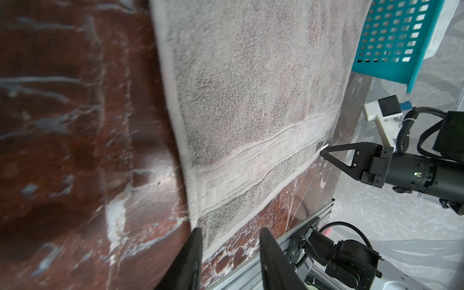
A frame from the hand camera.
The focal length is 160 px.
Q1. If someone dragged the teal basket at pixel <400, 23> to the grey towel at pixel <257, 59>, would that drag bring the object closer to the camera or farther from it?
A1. closer

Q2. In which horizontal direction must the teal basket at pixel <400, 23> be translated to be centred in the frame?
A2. left

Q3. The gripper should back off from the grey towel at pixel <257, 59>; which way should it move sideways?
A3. left

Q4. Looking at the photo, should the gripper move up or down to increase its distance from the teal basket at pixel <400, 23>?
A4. down

